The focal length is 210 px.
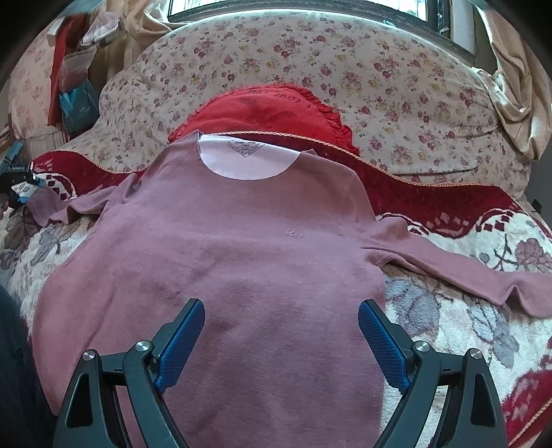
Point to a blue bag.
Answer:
(77, 107)

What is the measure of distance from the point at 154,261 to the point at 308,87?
497 millimetres

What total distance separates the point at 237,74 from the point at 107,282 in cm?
54.3

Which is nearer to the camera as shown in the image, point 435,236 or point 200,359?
point 200,359

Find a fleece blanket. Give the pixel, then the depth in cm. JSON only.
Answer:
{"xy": [449, 320], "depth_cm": 16.7}

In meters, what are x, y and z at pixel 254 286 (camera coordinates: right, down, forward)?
(-0.020, 0.037, 0.182)

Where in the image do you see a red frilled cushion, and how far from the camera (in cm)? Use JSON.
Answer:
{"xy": [266, 110], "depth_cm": 33.5}

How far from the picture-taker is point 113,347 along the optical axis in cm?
12.4

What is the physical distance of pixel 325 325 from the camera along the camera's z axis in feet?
0.524

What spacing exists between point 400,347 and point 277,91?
1.478 ft

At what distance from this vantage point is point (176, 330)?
0.081 m

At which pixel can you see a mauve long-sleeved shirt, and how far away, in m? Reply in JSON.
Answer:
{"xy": [241, 262], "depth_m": 0.206}

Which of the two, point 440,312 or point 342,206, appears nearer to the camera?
point 440,312

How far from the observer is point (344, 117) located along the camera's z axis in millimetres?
409

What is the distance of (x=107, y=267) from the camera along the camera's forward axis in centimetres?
17.2

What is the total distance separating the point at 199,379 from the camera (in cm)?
12.1

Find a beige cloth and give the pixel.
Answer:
[514,95]

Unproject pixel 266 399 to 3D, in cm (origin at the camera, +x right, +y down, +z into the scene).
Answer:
(-0.7, 10.5, 11.6)

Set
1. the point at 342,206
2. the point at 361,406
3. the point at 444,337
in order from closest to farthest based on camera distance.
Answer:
the point at 361,406 < the point at 444,337 < the point at 342,206

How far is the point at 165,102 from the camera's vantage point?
1.547 ft

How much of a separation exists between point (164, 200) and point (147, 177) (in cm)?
12.4

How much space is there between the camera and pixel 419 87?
1.104ft
